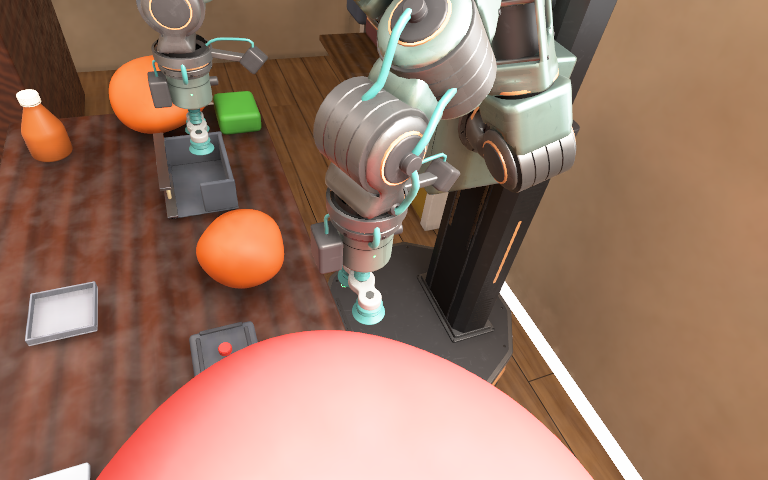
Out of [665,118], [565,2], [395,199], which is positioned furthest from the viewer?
[665,118]

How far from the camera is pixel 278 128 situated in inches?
94.72

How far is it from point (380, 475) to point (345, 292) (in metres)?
1.207

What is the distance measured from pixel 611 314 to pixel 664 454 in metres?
0.384

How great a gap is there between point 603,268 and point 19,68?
1832 millimetres

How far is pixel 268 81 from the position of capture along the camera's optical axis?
2.713 m

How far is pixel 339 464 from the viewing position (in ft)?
0.715

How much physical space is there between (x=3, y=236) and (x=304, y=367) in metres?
0.809

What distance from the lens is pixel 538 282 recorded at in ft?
5.471

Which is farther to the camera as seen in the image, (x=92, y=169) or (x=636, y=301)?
(x=636, y=301)

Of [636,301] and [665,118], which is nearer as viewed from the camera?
[665,118]

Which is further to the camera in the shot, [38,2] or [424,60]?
[38,2]

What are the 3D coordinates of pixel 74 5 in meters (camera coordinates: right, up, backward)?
(-1.494, 1.132, -2.352)

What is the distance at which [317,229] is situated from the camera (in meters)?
0.425

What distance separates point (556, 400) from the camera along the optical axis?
153.3cm

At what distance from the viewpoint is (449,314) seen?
4.416 feet

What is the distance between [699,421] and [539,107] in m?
1.010

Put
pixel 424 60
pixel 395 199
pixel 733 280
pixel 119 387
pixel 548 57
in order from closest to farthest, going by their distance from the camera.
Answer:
pixel 424 60 < pixel 395 199 < pixel 548 57 < pixel 119 387 < pixel 733 280

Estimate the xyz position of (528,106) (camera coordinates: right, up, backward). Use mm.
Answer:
(177, 163, -595)

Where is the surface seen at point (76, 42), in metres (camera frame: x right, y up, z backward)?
(-1.556, 0.999, -2.465)

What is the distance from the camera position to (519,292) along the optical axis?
1785 millimetres

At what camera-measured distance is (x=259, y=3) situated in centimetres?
265.4

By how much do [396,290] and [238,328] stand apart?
2.563 feet
